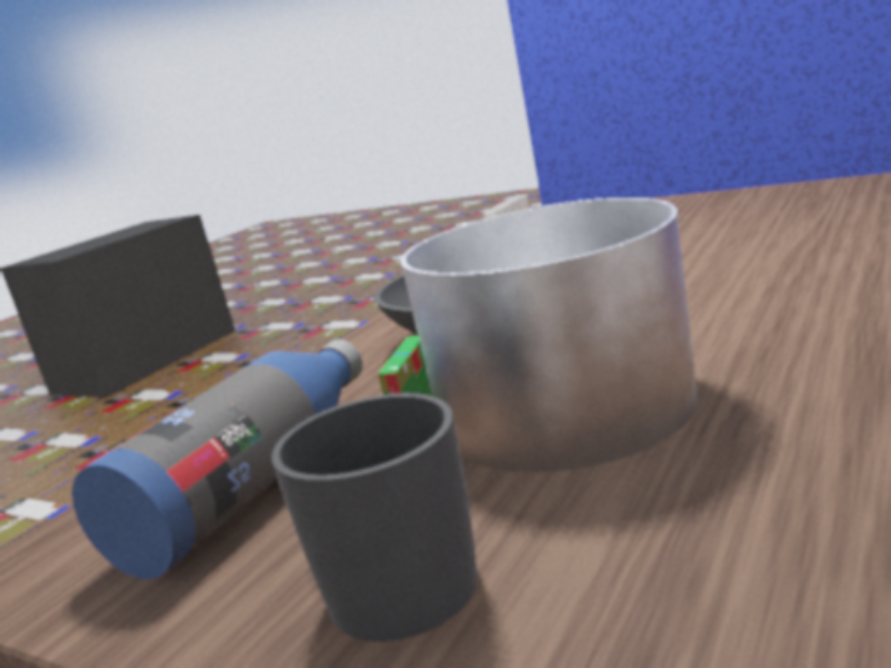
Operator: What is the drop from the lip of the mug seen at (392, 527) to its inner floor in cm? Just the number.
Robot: 7
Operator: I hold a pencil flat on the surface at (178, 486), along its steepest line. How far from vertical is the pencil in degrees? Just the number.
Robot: 24
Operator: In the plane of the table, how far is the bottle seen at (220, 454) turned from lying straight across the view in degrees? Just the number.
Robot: 64
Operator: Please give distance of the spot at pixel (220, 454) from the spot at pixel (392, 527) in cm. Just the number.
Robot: 14
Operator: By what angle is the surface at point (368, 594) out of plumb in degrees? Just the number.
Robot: 4
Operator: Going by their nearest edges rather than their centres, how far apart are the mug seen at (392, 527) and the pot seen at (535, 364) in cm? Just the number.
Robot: 6
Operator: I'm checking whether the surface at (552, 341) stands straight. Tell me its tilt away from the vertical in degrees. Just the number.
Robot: 0
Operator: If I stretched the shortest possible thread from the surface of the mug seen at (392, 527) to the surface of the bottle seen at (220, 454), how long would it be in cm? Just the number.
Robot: 4
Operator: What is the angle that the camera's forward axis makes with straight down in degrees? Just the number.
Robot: 72
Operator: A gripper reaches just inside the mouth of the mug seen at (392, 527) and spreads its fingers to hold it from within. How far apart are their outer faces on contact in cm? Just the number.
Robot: 7
